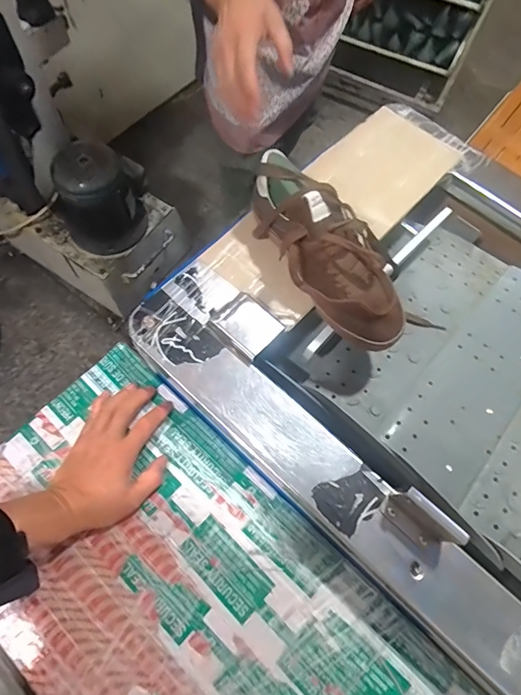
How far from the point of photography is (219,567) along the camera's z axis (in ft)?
1.589

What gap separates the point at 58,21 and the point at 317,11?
55.2cm

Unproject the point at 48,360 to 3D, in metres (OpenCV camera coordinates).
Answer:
(-0.672, 0.042, 1.311)

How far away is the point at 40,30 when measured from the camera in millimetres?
891

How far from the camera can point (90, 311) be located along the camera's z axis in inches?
54.97

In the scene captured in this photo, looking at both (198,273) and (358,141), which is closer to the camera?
(198,273)

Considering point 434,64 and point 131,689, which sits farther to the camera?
point 434,64

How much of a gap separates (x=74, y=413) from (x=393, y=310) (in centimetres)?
42.4

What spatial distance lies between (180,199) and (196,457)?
145.6 cm

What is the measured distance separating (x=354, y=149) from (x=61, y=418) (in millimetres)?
583

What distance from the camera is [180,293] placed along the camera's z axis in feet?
1.761

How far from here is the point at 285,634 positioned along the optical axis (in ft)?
1.507

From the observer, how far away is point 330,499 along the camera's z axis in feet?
1.455

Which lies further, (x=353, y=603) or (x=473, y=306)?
(x=473, y=306)

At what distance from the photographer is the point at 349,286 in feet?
1.555

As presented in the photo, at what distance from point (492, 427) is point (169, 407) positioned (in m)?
0.423

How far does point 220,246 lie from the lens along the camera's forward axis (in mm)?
564

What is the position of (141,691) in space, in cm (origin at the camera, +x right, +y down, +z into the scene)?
(-12.5, 36.3, 43.7)

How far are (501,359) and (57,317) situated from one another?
49.53 inches

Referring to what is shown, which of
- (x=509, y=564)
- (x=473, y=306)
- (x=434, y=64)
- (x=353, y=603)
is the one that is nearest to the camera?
(x=509, y=564)

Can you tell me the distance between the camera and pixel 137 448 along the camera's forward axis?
1.639 ft

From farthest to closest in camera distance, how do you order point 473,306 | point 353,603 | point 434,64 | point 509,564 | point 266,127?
point 434,64 → point 266,127 → point 473,306 → point 353,603 → point 509,564

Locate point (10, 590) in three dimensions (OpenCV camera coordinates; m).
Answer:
(-0.254, 0.246, 0.420)
